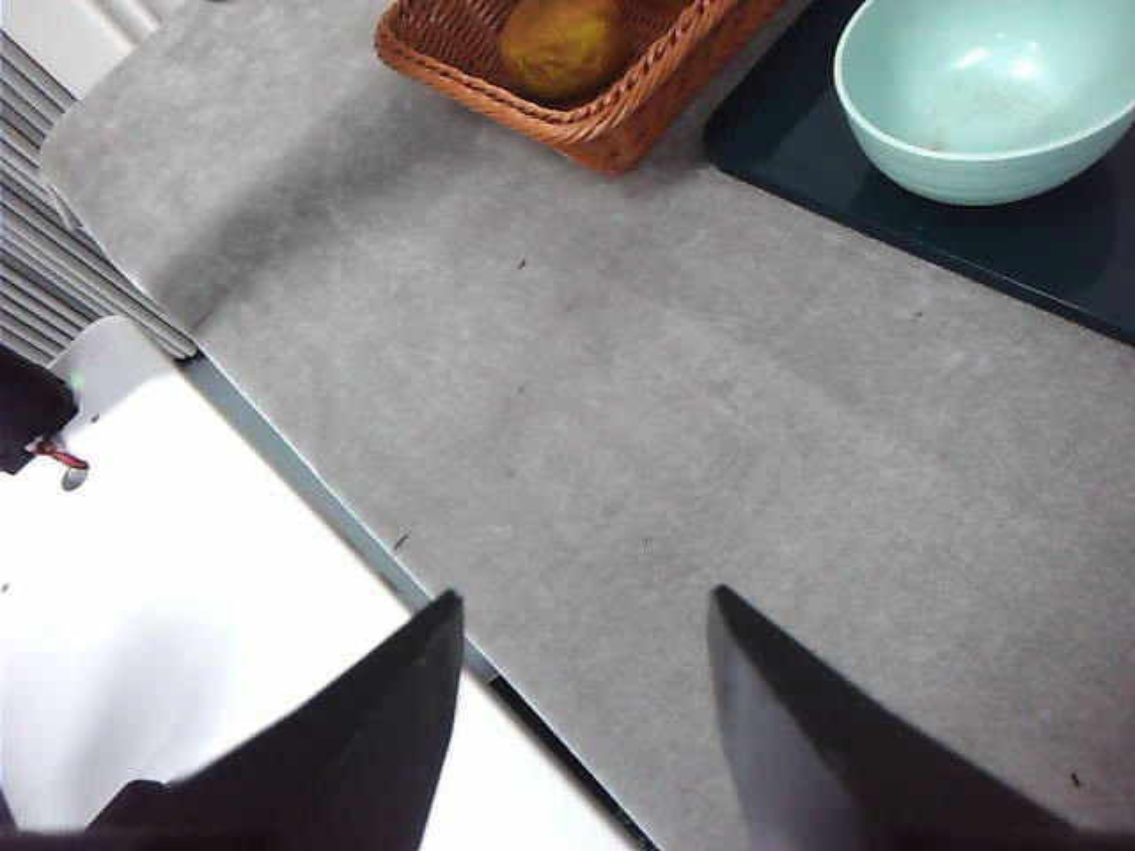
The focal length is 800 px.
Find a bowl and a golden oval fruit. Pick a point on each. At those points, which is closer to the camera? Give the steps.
Bowl: at (985, 91), depth ≈ 36.7 cm
Golden oval fruit: at (564, 43), depth ≈ 42.5 cm
Comparison: 36.7 < 42.5
Closer to the camera: bowl
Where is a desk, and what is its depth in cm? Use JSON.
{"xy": [621, 408], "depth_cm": 36.5}
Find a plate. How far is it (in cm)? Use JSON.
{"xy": [1064, 240], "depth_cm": 32.7}
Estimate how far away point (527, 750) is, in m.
0.312
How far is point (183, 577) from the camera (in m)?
0.407
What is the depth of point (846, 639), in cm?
29.1
